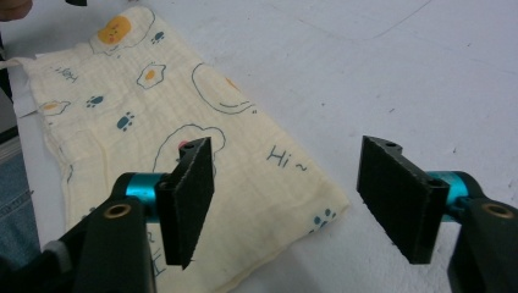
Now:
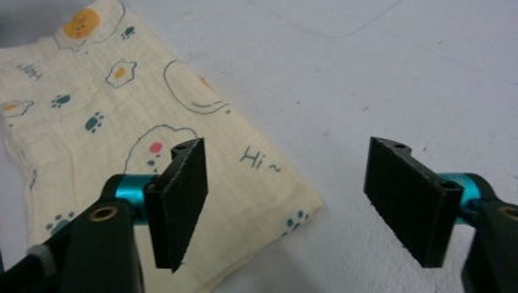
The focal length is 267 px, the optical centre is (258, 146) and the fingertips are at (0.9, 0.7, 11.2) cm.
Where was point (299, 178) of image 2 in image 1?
[325, 177]
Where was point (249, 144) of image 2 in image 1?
[275, 144]
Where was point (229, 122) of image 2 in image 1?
[255, 122]
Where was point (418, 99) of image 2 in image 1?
[447, 101]
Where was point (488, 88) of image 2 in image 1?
out of view
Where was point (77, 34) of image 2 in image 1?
[110, 40]
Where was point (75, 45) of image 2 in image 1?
[108, 50]
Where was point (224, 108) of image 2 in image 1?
[250, 108]
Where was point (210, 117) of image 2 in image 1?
[237, 117]
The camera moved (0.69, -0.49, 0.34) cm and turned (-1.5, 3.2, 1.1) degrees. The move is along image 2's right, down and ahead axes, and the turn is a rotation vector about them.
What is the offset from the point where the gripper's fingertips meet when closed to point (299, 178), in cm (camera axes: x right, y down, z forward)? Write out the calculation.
Same point in image 1: (325, 177)
Lens distortion: small
Corrected for the turn = (325, 177) rotated by (1.5, -3.2, -1.1) degrees = (310, 168)
Parallax in x = 310 - 299 = 11 px
Pixels from centre = 310 - 258 = 52 px
Depth = (focal length * move right - pixels from centre * move ahead) / parallax = (267 * 0.69 - 52 * 0.34) / 11 = (184.23 - 17.68) / 11 = 166.55 / 11 = 15.1 cm
Right of the camera = (x - centre x) * depth / focal length = (299 - 258) * 15.1 / 267 = 2.3 cm
Down from the camera = (y - centre y) * depth / focal length = (178 - 146) * 15.1 / 267 = 1.8 cm
Offset = (right, down, depth) - fingertips = (2.3, 1.8, 15.1) - (0.9, 0.7, 11.2) = (1.4, 1.1, 3.9) cm
Would the fingertips close on that exact spot? no
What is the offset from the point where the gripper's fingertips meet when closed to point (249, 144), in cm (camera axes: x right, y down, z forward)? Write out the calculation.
Same point in image 1: (275, 144)
Lens distortion: small
Corrected for the turn = (275, 144) rotated by (1.5, -3.2, -1.1) degrees = (260, 137)
Parallax in x = 260 - 249 = 11 px
Pixels from centre = 260 - 258 = 2 px
Depth = (focal length * move right - pixels from centre * move ahead) / parallax = (267 * 0.69 - 2 * 0.34) / 11 = (184.23 - 0.68) / 11 = 183.55 / 11 = 16.7 cm
Right of the camera = (x - centre x) * depth / focal length = (249 - 258) * 16.7 / 267 = -0.6 cm
Down from the camera = (y - centre y) * depth / focal length = (144 - 146) * 16.7 / 267 = -0.1 cm
Offset = (right, down, depth) - fingertips = (-0.6, -0.1, 16.7) - (0.9, 0.7, 11.2) = (-1.5, -0.8, 5.5) cm
Would the fingertips close on that exact spot? no
